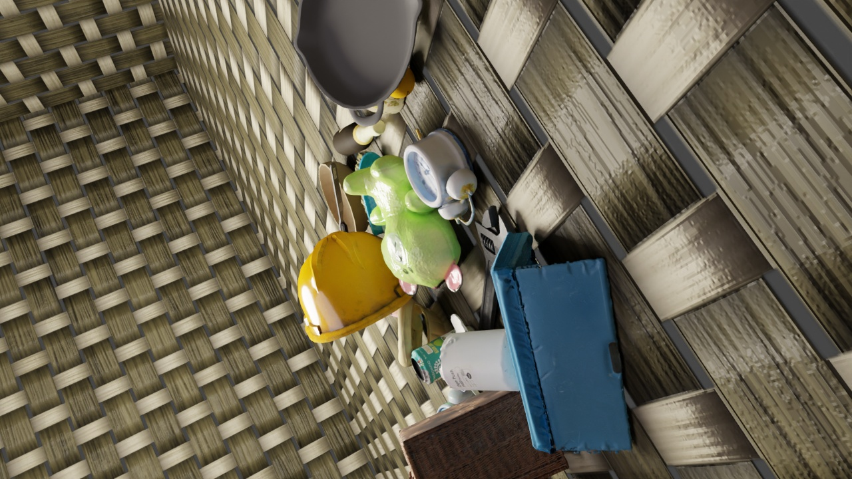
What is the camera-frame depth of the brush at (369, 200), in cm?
95.4
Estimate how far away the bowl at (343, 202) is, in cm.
113.6
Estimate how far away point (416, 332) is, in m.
0.99
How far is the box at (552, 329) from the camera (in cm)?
64.0
